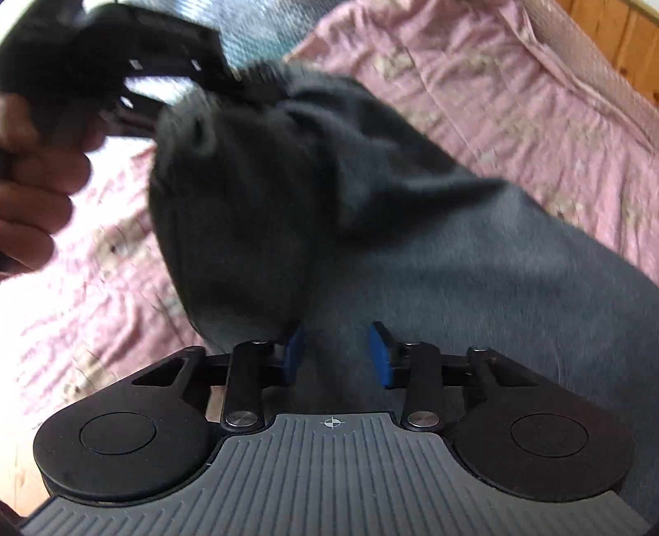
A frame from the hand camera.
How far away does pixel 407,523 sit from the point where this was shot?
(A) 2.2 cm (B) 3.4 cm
B
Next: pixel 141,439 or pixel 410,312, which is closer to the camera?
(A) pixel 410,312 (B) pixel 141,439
B
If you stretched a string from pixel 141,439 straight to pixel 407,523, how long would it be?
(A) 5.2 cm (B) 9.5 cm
A
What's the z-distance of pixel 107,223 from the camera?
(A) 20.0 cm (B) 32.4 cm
A
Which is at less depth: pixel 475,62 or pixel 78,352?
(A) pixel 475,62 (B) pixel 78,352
B
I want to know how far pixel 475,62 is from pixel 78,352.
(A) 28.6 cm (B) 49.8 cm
B
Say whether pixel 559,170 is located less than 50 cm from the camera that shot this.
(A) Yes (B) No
A
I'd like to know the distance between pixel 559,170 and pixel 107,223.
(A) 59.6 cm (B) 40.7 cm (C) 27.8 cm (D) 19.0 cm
B
